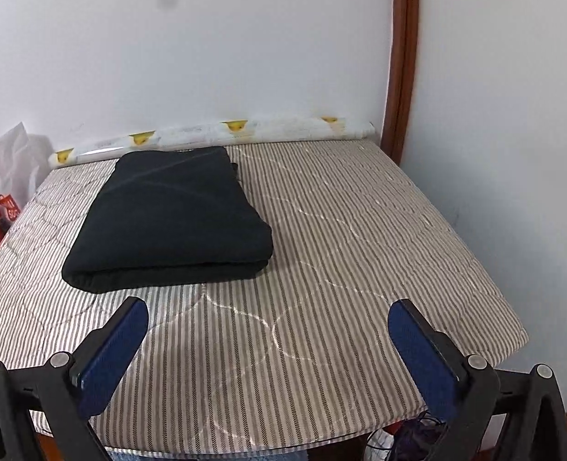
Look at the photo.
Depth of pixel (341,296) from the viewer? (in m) I'd say 0.34 m.
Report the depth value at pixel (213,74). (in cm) Somewhere near 60 cm.
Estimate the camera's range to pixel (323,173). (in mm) I'd estimate 567 mm.
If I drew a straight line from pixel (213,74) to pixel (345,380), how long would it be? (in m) It's about 0.67 m.
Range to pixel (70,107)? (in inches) Looks like 21 in.
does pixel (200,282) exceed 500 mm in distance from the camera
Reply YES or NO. NO.
